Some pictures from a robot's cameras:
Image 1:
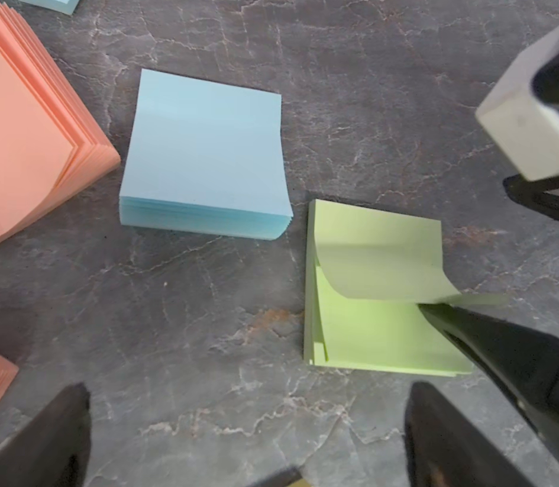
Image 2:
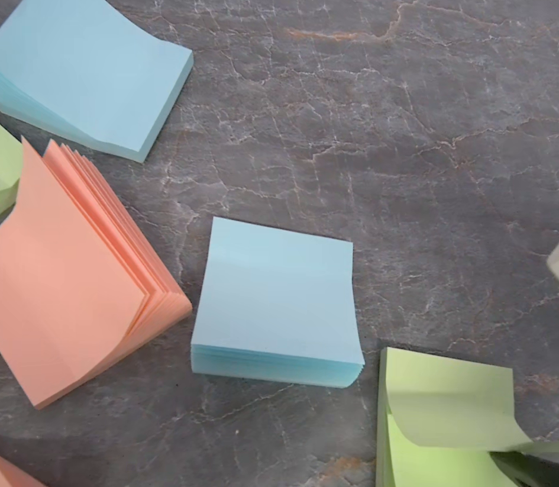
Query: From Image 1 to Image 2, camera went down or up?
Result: up
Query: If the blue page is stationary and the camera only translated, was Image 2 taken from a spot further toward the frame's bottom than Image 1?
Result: no
